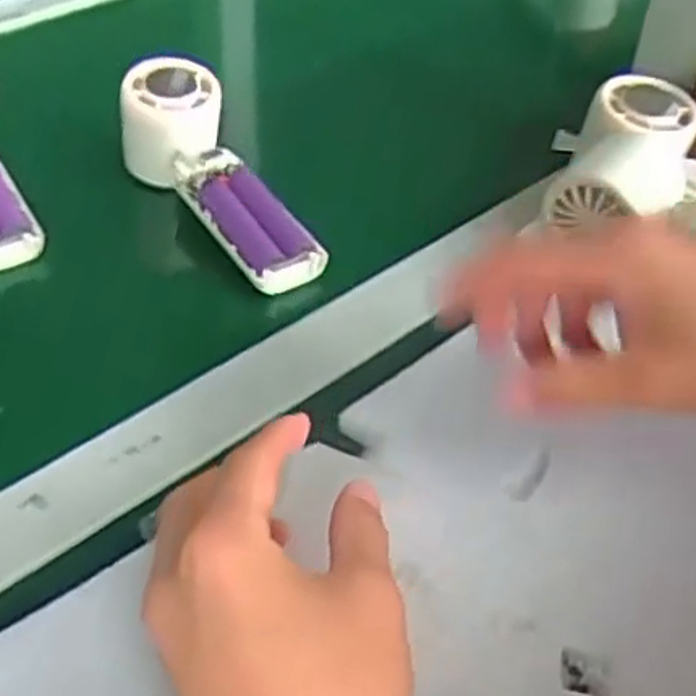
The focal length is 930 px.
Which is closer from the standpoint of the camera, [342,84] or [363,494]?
[363,494]

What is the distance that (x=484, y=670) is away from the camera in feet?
1.06

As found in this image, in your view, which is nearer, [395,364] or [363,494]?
[363,494]

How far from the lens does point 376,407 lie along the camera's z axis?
400 mm

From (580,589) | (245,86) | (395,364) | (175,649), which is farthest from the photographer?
(245,86)

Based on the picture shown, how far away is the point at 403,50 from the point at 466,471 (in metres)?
0.67

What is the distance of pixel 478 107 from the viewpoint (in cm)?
102.1

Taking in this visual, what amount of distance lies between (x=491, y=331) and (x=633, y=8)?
2.141 ft

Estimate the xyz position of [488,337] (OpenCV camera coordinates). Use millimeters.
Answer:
(59, -5, 404)

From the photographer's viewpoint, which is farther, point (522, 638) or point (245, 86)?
point (245, 86)

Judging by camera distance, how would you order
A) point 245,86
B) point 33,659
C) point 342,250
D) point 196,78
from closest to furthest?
point 33,659 → point 196,78 → point 245,86 → point 342,250

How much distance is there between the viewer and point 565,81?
1.00 metres

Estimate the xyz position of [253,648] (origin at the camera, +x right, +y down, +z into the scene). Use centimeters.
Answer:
(-2.5, 7.9, 24.9)

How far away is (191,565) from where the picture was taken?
263 millimetres

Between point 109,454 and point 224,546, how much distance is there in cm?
13.7

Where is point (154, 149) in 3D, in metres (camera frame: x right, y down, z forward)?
(-0.109, -0.111, 0.513)

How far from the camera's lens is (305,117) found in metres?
0.95

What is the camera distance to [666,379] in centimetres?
33.7

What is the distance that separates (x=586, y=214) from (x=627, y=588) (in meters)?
0.20

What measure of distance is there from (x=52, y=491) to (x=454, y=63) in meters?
0.74

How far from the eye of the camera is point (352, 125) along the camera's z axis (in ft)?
3.22

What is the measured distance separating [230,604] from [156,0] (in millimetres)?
630

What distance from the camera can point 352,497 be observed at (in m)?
0.31
